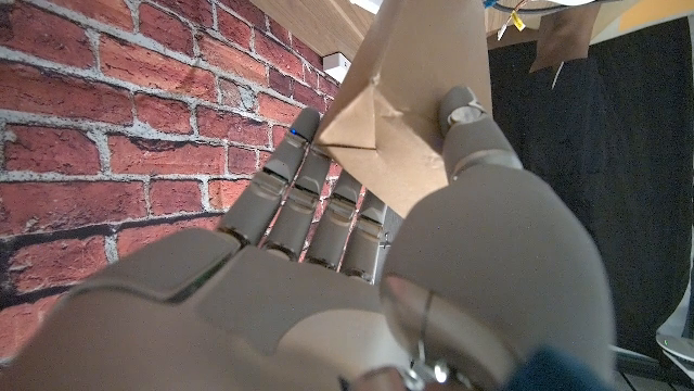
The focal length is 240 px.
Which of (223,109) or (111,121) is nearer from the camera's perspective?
(111,121)

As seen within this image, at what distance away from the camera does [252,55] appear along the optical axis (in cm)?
58.8

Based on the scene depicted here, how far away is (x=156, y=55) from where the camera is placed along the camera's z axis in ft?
1.382

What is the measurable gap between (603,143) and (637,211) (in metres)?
0.689

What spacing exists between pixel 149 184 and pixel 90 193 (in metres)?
0.072

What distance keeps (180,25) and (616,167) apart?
74.80 inches

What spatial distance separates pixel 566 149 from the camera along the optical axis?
878mm

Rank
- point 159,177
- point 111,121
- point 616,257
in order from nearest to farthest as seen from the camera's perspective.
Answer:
point 111,121 < point 159,177 < point 616,257

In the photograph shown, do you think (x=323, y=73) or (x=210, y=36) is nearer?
(x=210, y=36)

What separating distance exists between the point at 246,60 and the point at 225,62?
63 mm

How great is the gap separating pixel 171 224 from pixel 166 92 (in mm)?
220

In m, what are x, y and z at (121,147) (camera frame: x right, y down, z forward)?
(-0.360, -0.082, 0.378)

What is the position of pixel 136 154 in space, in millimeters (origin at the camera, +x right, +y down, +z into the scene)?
(-352, -74, 394)

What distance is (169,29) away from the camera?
1.439 ft

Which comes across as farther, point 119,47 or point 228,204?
point 228,204

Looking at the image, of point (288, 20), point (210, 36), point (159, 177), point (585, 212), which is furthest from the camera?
point (585, 212)

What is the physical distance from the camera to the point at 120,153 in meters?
0.378

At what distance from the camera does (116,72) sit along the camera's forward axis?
0.378 meters

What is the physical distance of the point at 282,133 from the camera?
27.00 inches

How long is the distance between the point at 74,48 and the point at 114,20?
0.075 metres

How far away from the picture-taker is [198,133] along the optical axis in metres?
0.475

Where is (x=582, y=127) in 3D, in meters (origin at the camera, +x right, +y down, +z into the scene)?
(0.823, -0.250, 0.857)

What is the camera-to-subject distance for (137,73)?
0.400 meters
